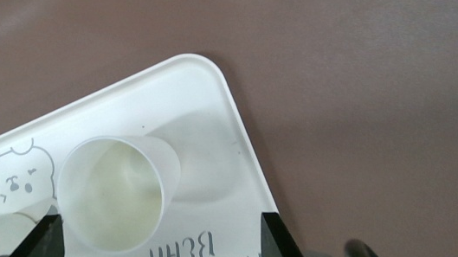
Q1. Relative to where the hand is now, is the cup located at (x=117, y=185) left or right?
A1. left

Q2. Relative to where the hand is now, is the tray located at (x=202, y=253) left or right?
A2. right

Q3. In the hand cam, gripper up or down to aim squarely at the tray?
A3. down

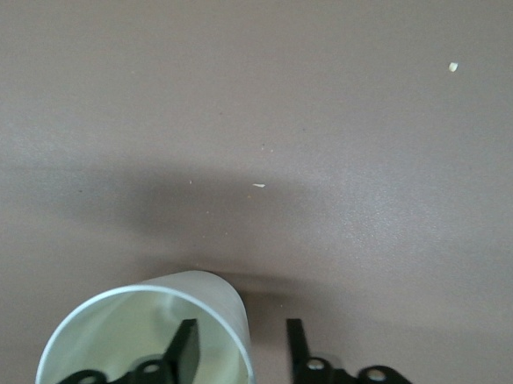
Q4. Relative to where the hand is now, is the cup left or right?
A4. left

